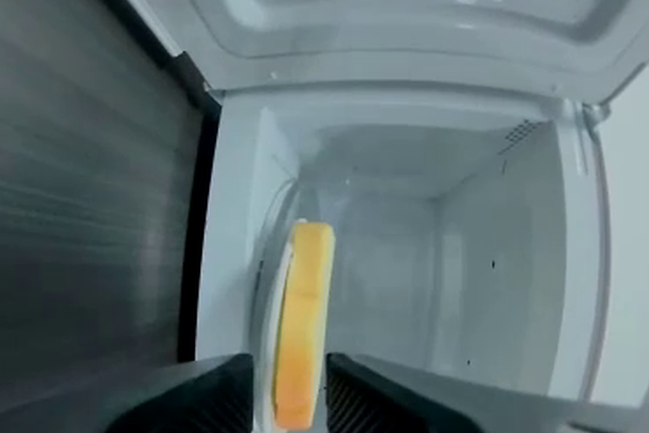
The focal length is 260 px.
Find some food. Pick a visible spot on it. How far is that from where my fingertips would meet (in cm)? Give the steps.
Where the fingertips would meet: at (313, 352), depth ≈ 11.0 cm
Food: at (305, 310), depth ≈ 12.3 cm
Ahead = object depth - fingertip depth = 12.3 - 11.0 = 1.3 cm
Right of the fingertips ≈ -0.3 cm
Down from the fingertips ≈ -1.5 cm
Straight-line distance = sqrt(ahead^2 + right^2 + down^2) = sqrt(1.3^2 + (-0.3)^2 + (-1.5)^2) = 2.0 cm
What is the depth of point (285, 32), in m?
0.106
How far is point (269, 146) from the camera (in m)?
0.163
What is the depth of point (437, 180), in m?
0.271
